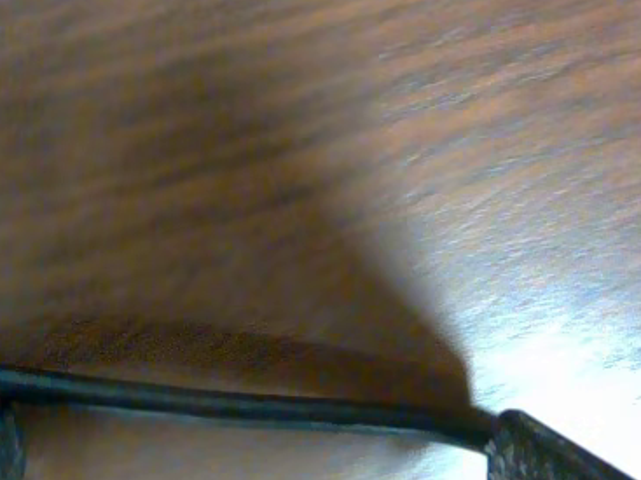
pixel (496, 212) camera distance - 4.1 inches
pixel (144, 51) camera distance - 3.5 inches
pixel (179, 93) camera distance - 3.6 inches
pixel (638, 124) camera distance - 4.1 inches
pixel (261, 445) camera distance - 4.1 inches
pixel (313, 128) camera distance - 3.8 inches
